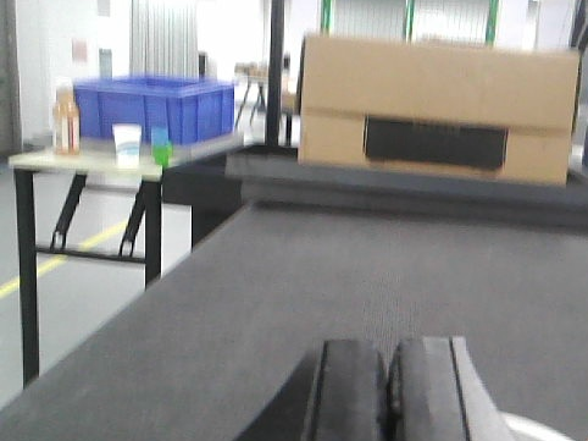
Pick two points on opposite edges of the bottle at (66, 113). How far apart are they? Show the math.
Actual size ≈ 17.1 cm
Edge pixels: (66, 87), (66, 153)
Apparent size = 153 - 87 = 66 px
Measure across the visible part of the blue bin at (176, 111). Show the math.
Actual size ≈ 45.4 cm
Edge pixels: (77, 104), (233, 115)
Apparent size = √((233 - 77)² + (115 - 104)²) = 156 px
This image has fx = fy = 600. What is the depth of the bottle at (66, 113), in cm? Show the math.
Distance = focal length · actual size / apparent size = 600 · 17.1 / 66 = 155.5 cm
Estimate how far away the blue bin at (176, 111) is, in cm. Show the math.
Distance = focal length · actual size / apparent size = 600 · 45.4 / 156 = 174.6 cm
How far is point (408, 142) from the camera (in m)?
1.025
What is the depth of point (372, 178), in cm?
100.3
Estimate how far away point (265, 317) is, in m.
0.593
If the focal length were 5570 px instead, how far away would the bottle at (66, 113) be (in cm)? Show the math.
Distance = focal length · actual size / apparent size = 5570 · 17.1 / 66 = 1443.1 cm
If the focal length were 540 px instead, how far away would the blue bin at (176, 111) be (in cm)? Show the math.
Distance = focal length · actual size / apparent size = 540 · 45.4 / 156 = 157.2 cm
